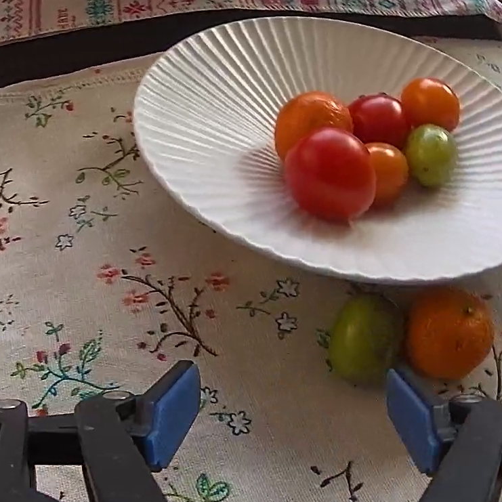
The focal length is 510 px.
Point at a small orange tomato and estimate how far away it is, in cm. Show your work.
Position in the image: (388, 172)
Edge pixels: (385, 143), (392, 204)
Size in the image = √((392 - 385)² + (204 - 143)²) = 61 px
Actual size ≈ 3.0 cm
Depth = focal length · actual size / size in the image = 510 · 3.0 / 61 = 25.1 cm
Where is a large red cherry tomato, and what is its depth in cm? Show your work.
Position in the image: (330, 174)
Edge pixels: (308, 135), (354, 219)
Size in the image = √((354 - 308)² + (219 - 135)²) = 96 px
Actual size ≈ 4.0 cm
Depth = focal length · actual size / size in the image = 510 · 4.0 / 96 = 21.2 cm
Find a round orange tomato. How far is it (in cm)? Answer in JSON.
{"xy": [431, 104], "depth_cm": 25.7}
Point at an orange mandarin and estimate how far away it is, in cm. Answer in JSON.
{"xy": [449, 333], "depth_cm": 18.0}
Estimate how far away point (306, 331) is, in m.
0.203
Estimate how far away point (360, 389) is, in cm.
18.9
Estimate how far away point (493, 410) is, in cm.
9.4
